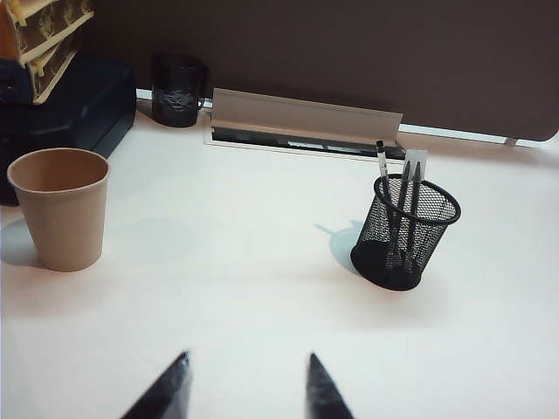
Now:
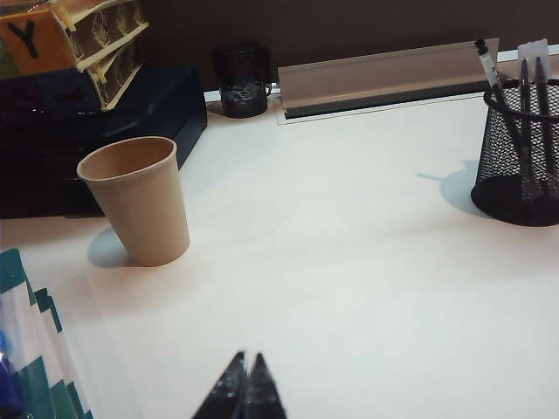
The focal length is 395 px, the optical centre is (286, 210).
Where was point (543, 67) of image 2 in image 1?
[420, 171]
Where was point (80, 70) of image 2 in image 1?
[22, 64]
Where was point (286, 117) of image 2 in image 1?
[214, 138]
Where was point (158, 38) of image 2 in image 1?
[99, 27]
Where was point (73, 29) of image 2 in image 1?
[23, 24]
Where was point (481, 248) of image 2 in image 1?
[349, 301]
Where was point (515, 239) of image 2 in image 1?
[374, 298]
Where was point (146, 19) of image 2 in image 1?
[91, 8]
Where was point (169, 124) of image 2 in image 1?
[100, 124]
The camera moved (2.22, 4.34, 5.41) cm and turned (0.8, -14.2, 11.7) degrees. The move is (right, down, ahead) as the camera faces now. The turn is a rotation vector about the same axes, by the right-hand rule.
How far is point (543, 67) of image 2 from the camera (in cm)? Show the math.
In image 1: (420, 171)
Lens distortion: small
With the camera's turn undone = (420, 171) rotated by (-0.8, 14.2, -11.7) degrees = (529, 132)
Parallax in y = 132 - 67 = 65 px
Pixels from centre = 132 - 210 = -78 px
Depth = (focal length × move down - pixels from centre × move ahead) / parallax = (395 × 4.34 - (-78) × 5.41) / 65 = (1714.3 - (-421.98)) / 65 = 2136.28 / 65 = 32.9 cm
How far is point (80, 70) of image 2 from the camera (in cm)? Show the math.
In image 1: (22, 64)
Lens distortion: small
With the camera's turn undone = (22, 64) rotated by (-0.8, 14.2, -11.7) degrees = (126, 128)
Parallax in y = 128 - 70 = 58 px
Pixels from centre = 128 - 210 = -82 px
Depth = (focal length × move down - pixels from centre × move ahead) / parallax = (395 × 4.34 - (-82) × 5.41) / 58 = (1714.3 - (-443.62)) / 58 = 2157.92 / 58 = 37.2 cm
